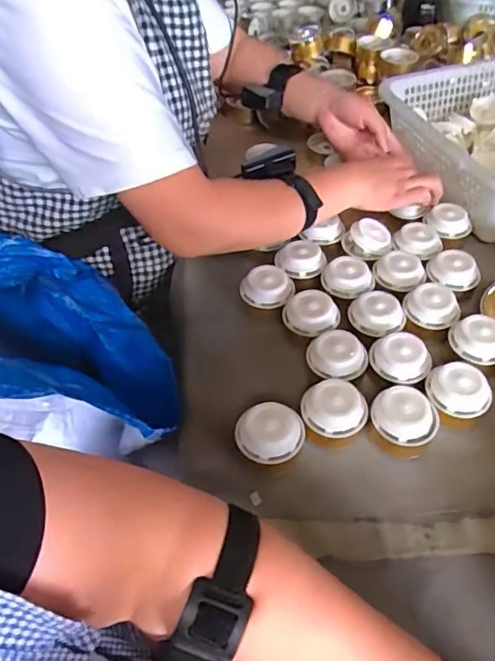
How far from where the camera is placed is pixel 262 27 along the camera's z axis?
3.792 feet

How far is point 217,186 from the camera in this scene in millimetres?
562

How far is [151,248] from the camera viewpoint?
2.403ft

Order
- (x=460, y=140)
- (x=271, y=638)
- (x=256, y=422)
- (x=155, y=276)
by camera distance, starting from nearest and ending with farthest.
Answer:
(x=271, y=638), (x=256, y=422), (x=155, y=276), (x=460, y=140)

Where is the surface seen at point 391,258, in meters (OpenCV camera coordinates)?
(0.189, -0.095, 0.675)

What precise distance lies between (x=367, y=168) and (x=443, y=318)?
240 mm

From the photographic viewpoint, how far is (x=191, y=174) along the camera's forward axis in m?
0.550

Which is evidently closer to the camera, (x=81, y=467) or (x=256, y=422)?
(x=81, y=467)

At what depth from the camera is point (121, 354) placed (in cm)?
66.0

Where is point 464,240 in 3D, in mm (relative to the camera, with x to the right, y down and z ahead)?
(319, -132, 746)

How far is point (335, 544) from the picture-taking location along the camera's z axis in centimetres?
47.3

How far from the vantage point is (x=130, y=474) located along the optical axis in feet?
1.003

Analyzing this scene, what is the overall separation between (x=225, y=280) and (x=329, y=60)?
2.226 ft

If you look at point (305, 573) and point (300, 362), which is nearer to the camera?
point (305, 573)

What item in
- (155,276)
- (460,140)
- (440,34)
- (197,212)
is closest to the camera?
(197,212)

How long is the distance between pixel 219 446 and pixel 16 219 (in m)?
0.400

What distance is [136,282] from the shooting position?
758 mm

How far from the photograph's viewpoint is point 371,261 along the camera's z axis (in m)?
0.698

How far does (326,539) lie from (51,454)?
28.7 cm

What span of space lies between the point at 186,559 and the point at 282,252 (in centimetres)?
47.6

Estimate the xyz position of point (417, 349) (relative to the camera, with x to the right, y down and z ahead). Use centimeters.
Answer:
(18.6, 2.1, 56.0)

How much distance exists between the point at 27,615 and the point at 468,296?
61.3cm

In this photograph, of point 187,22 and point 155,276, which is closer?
point 187,22
